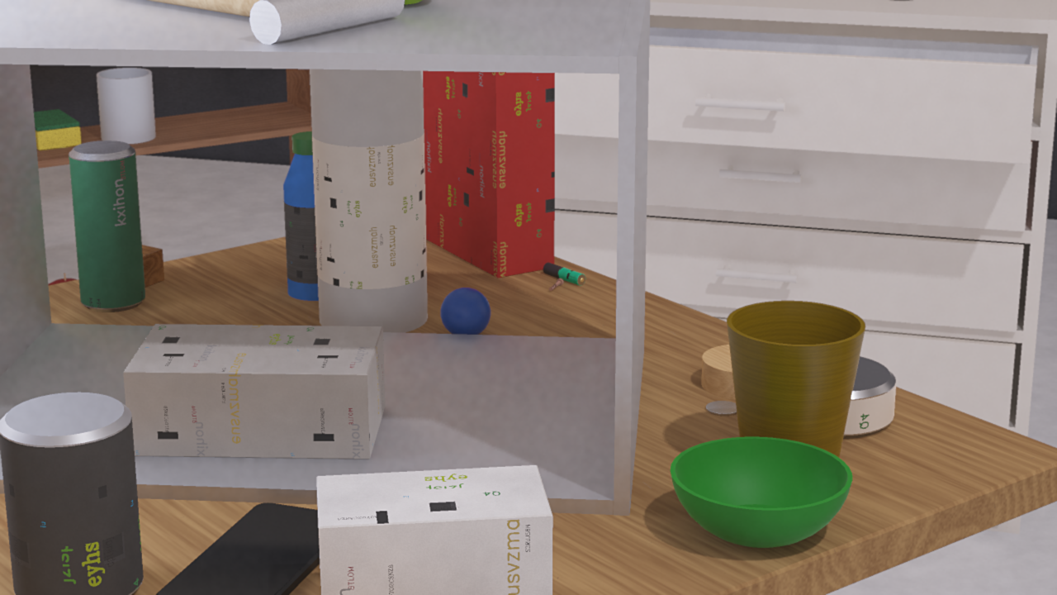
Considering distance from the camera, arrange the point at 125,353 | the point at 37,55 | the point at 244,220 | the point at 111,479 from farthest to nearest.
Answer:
the point at 244,220 > the point at 125,353 > the point at 37,55 > the point at 111,479

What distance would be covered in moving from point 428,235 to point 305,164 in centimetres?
21.4

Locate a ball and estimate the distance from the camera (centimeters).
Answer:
(465, 311), 152.6 centimeters

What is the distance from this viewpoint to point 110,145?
1593mm

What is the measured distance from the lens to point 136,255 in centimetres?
160.7

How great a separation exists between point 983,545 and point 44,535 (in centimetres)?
184.4

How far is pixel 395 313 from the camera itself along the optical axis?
1.55m

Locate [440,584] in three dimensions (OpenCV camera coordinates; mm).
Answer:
(-48, 156, 1061)

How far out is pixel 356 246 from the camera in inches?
60.19

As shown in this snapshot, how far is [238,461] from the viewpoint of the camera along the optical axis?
1.29 m

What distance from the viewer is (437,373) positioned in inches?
56.98

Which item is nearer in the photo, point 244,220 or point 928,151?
point 928,151

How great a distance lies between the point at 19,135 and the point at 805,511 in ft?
2.22

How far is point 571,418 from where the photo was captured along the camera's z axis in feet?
4.47

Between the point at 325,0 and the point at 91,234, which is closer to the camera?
the point at 325,0

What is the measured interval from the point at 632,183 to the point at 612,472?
212 millimetres

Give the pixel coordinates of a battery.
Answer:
(564,273)

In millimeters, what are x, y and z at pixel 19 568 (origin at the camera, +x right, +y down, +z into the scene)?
(-289, 154, 1111)

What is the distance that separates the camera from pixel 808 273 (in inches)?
105.38
